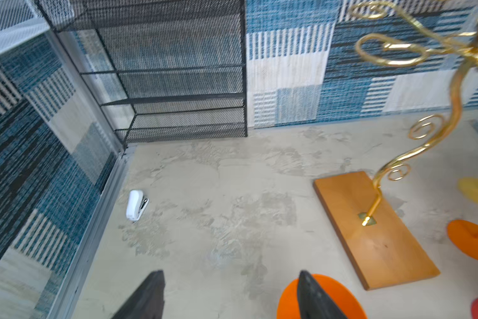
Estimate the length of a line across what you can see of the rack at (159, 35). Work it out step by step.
Real size ~ 39.7 cm
Edges: (73, 60), (244, 56)
Size in the image = sqrt((244 - 73)**2 + (60 - 56)**2) = 171 px
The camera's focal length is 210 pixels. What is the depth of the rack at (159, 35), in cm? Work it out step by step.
Depth = focal length * real size / size in the image = 210 * 39.7 / 171 = 48.8 cm
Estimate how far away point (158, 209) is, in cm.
49.0
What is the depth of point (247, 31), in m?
0.498
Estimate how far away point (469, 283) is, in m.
0.344
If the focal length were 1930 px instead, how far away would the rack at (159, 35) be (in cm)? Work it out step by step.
Depth = focal length * real size / size in the image = 1930 * 39.7 / 171 = 448.1 cm
